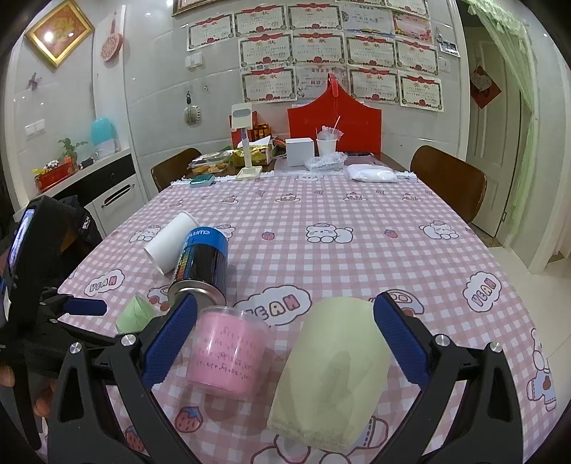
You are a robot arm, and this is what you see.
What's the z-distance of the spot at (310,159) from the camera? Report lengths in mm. Around 697 millimeters.
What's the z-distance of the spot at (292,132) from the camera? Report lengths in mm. Around 897 millimeters.
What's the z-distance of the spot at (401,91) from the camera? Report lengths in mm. Around 842 millimeters.
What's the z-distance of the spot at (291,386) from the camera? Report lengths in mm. Around 111 millimeters.
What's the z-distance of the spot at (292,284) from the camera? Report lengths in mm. Around 273 millimeters.
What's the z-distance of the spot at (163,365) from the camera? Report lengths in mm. Around 69 millimeters.
